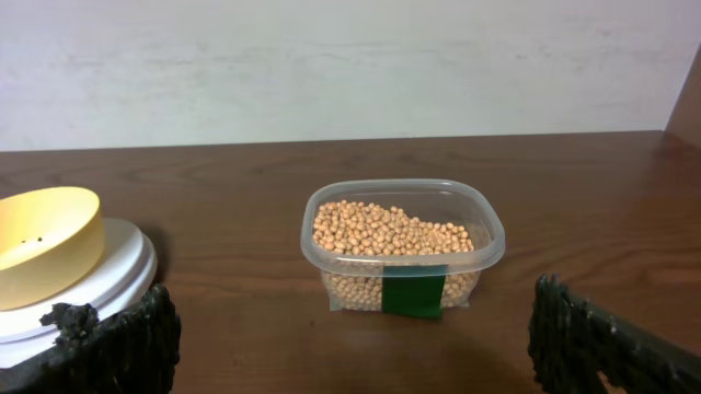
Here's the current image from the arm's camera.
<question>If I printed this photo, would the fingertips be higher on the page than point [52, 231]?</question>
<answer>nope</answer>
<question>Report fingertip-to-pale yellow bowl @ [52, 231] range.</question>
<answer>352 mm</answer>
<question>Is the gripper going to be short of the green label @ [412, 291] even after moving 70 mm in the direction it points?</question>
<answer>yep</answer>
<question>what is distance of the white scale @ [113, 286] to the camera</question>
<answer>284 mm</answer>
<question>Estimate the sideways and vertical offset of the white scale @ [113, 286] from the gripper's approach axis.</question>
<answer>189 mm to the left; 113 mm down</answer>
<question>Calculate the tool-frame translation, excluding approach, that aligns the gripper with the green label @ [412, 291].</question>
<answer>48 mm to the right; 105 mm down</answer>
